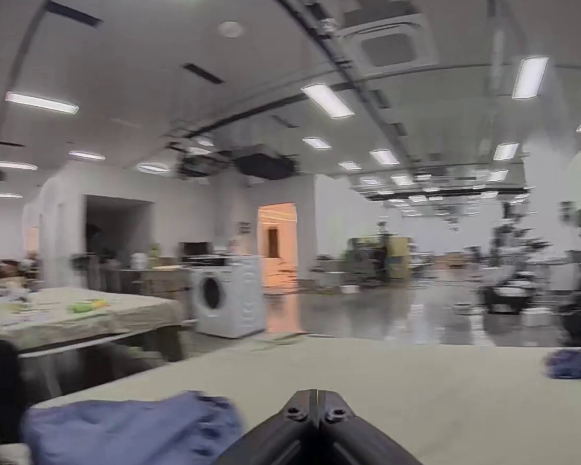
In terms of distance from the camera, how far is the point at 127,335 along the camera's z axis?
1451 mm

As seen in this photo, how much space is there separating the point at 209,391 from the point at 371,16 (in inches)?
145.10

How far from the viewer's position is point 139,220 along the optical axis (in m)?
7.116

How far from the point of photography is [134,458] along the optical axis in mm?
371

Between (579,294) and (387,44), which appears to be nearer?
(579,294)

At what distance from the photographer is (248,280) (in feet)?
10.273

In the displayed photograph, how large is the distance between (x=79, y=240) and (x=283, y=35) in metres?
6.038

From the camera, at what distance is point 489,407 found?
1.622 ft

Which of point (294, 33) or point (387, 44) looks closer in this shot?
point (387, 44)

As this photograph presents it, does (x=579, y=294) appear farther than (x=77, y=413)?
Yes

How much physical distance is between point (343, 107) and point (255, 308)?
3847mm

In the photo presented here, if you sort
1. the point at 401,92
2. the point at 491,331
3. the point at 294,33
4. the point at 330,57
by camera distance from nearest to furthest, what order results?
the point at 491,331, the point at 330,57, the point at 294,33, the point at 401,92

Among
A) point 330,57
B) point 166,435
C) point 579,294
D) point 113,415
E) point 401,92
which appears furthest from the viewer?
point 401,92

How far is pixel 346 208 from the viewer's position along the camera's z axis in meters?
8.149

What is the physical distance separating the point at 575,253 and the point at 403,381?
12.085ft

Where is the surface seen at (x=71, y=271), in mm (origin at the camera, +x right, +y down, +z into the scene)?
(-4779, 685, 5390)

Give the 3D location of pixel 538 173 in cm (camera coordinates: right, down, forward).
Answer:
(504.8, -141.3, 470.4)

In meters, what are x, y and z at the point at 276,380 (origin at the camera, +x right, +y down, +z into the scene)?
(-0.047, 0.427, 0.799)

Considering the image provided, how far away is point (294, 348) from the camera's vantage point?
1.125 meters

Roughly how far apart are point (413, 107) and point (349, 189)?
3.003m

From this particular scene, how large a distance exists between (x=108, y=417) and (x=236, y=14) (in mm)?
6137

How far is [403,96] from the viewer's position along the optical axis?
7148 millimetres

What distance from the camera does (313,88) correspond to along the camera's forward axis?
441.2cm
